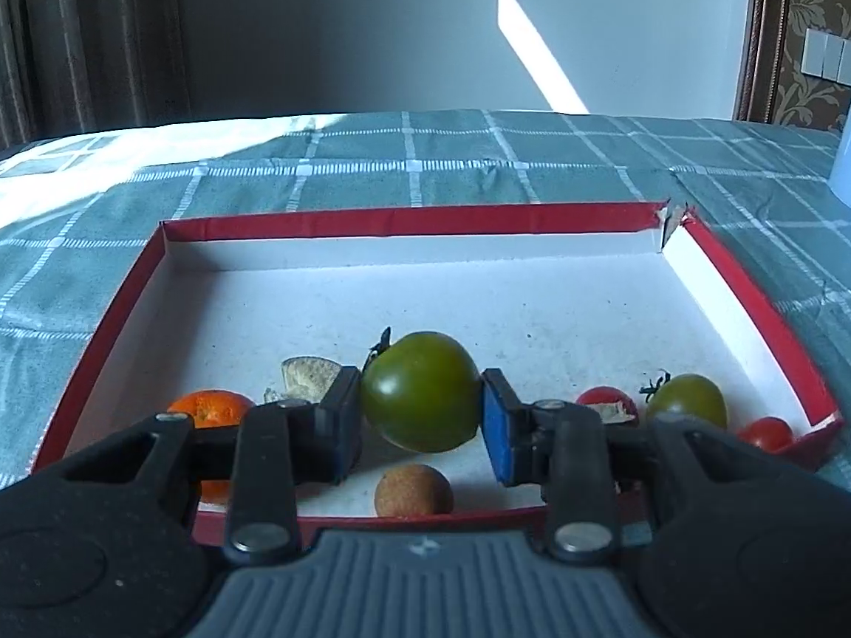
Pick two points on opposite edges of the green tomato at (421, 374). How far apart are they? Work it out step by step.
Actual size ≈ 3.1 cm
Edges: (418, 451), (424, 332)
Apparent size = √((424 - 418)² + (451 - 332)²) = 119 px
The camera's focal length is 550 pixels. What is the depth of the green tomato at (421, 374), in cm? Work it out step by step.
Depth = focal length × actual size / apparent size = 550 × 3.1 / 119 = 14.3 cm
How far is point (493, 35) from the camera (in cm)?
103.3
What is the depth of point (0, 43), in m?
0.625
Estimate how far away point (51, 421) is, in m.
0.165
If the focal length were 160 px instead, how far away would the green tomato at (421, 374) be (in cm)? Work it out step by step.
Depth = focal length × actual size / apparent size = 160 × 3.1 / 119 = 4.2 cm
